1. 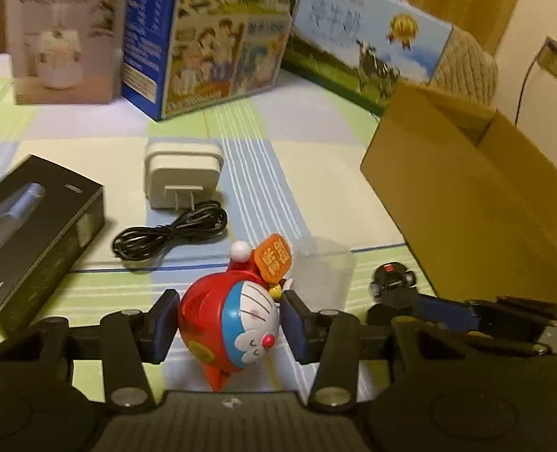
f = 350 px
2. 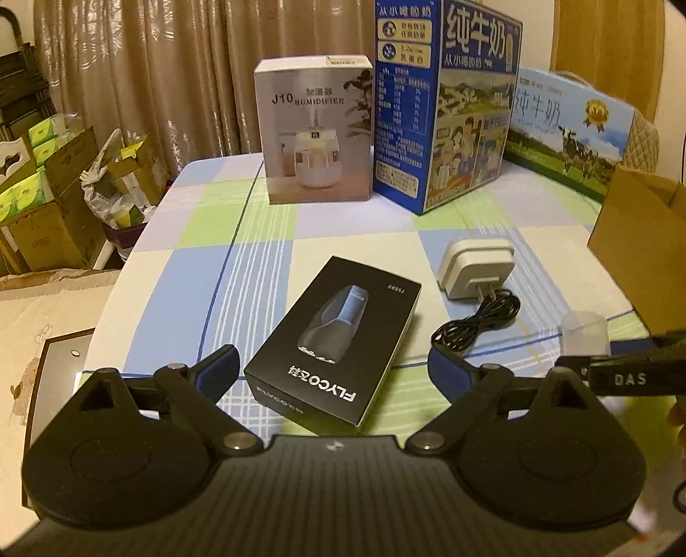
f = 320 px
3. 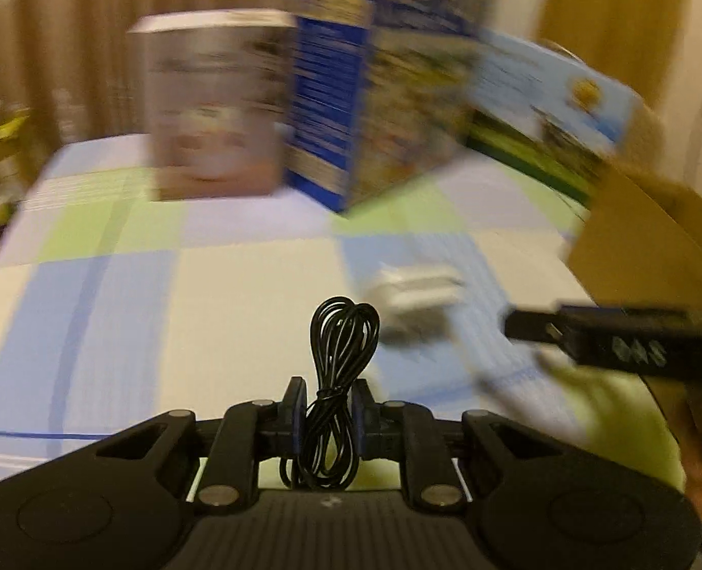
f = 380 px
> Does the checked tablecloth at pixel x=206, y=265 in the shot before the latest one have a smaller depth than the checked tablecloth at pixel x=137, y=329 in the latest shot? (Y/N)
N.
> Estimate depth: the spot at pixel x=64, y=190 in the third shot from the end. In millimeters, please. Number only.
216
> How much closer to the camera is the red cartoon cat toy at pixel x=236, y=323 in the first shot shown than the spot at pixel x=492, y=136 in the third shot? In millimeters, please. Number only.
412
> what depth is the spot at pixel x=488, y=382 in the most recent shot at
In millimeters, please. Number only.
260
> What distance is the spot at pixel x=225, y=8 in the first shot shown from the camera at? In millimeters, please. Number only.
337
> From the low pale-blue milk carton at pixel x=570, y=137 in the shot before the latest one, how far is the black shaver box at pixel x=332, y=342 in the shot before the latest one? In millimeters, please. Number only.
562
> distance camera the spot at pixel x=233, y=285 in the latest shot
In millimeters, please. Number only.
290
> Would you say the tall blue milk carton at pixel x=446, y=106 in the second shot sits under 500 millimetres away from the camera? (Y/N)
Y.
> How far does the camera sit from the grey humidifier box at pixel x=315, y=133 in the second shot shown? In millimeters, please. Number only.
355
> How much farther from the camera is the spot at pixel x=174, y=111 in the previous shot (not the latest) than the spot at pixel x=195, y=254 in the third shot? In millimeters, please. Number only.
872
